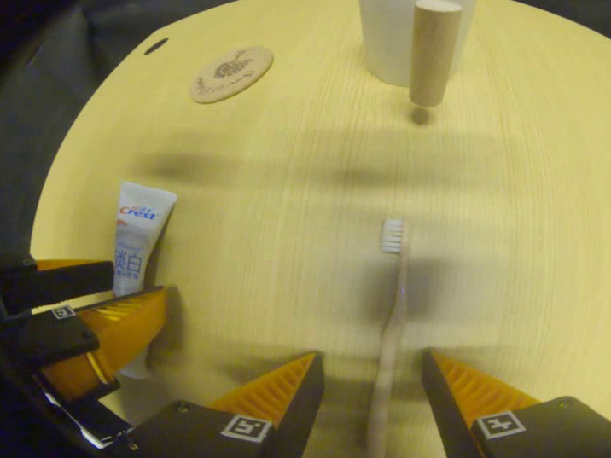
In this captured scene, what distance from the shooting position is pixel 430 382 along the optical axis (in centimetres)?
10.7

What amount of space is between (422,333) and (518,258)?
0.08 metres

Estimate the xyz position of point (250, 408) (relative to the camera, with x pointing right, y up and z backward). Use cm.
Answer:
(-2.8, -8.0, -8.7)

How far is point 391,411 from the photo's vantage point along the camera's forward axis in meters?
0.13

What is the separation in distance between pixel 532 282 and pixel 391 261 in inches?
3.57

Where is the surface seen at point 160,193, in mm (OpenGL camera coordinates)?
(-125, 33, -207)

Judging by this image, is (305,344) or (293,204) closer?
(305,344)

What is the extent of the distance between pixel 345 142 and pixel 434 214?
3.19 inches

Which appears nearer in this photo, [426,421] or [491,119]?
[426,421]

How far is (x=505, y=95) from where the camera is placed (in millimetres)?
151

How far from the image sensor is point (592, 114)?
0.393 ft

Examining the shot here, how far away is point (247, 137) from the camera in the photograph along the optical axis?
0.20 m

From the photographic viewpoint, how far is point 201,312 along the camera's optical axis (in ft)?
0.59

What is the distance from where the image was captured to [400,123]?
17.0 centimetres

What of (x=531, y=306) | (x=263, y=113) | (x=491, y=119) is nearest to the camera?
(x=531, y=306)

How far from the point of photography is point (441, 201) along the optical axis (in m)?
0.15

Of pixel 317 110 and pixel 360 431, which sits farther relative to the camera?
pixel 317 110

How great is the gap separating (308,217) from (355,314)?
71 mm

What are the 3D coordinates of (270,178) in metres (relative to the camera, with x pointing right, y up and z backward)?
(-0.025, 0.039, -0.186)

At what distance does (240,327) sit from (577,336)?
0.23m

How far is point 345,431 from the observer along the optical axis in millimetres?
131

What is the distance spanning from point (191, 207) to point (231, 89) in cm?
13.0

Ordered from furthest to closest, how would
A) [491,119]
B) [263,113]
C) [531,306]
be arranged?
1. [263,113]
2. [491,119]
3. [531,306]
